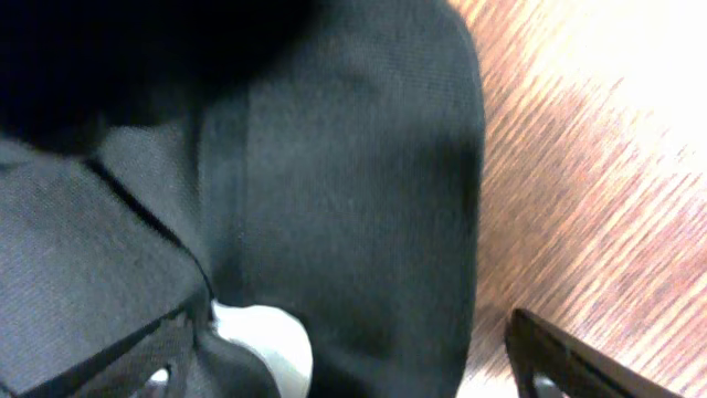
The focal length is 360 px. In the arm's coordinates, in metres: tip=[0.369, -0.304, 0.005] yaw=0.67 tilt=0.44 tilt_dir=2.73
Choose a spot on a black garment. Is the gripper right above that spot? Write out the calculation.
Black garment: pixel (329, 138)
Going straight down, the gripper lands at: (355, 318)
Error right in the picture ≈ -0.007 m
Error up in the picture ≈ 0.050 m
Picture right, in the arm's axes = (cos(yaw), sin(yaw)) = (cos(0.67), sin(0.67)) = (0.784, 0.621)
Picture up, in the arm's axes = (-sin(yaw), cos(yaw)) = (-0.621, 0.784)
Move = error right × picture right + error up × picture up = -0.007 × (0.784, 0.621) + 0.050 × (-0.621, 0.784) = (-0.037, 0.035) m
Goal = tip + move = (0.369, -0.304) + (-0.037, 0.035) = (0.332, -0.269) m
Length of the move = √((-0.037)² + 0.035²) = 0.051 m
Lined up (within 0.02 m)? 0.051 ≥ 0.02, so no
